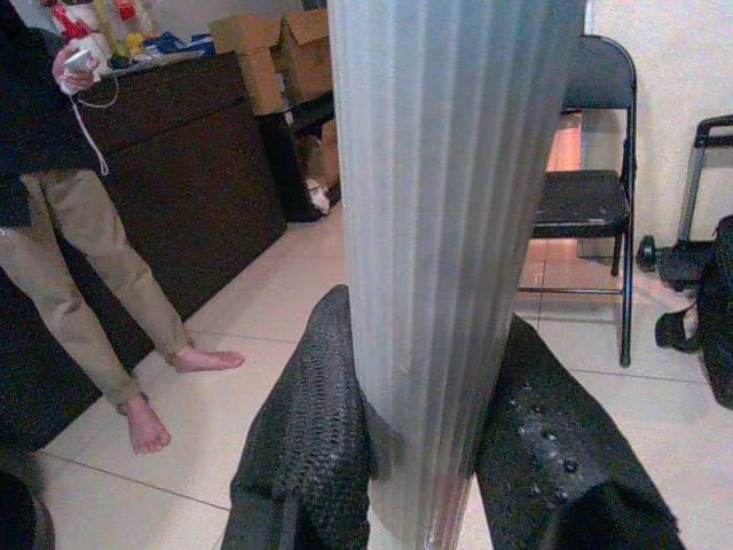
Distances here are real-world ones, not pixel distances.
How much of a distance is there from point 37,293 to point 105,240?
0.685 feet

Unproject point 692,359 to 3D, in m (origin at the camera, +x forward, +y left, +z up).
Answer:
(1.072, -0.749, -0.197)

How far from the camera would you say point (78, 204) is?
1.174 meters

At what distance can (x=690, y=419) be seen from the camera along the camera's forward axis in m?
0.945

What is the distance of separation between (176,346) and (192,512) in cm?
54.3

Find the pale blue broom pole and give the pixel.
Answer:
(446, 228)

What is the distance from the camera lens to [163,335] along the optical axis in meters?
1.370

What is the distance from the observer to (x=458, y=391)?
0.209 ft

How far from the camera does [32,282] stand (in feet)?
3.585

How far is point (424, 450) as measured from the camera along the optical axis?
0.071m

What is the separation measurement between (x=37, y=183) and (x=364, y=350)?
1331mm

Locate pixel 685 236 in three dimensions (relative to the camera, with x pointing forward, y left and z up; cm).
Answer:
(132.6, -90.7, 10.7)

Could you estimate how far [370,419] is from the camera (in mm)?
71

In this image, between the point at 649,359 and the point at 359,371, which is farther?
the point at 649,359

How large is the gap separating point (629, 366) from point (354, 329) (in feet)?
3.978

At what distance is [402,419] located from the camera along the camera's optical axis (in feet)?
0.220

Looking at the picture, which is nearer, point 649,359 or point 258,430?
point 258,430
